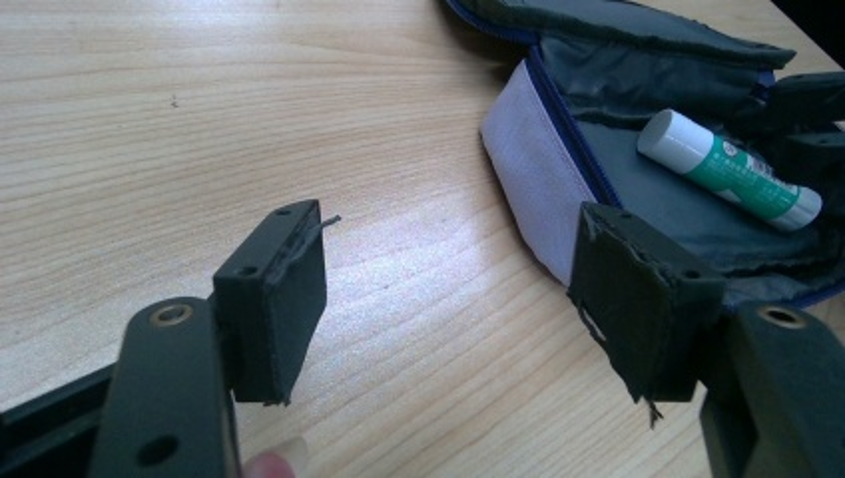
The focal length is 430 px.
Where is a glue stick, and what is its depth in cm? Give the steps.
Position in the image: (732, 170)
Edges: (646, 126), (814, 217)
Apparent span = √((814 - 646)² + (217 - 126)²) = 191 px
Real span ≈ 10.1 cm
Depth = focal length · real span / apparent span = 430 · 10.1 / 191 = 22.7 cm
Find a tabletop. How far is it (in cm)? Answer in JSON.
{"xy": [200, 120], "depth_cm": 15.9}
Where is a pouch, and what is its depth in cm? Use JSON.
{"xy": [539, 170], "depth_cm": 17.1}
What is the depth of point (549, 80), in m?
0.179
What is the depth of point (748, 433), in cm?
6.4
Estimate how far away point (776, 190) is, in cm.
22.4
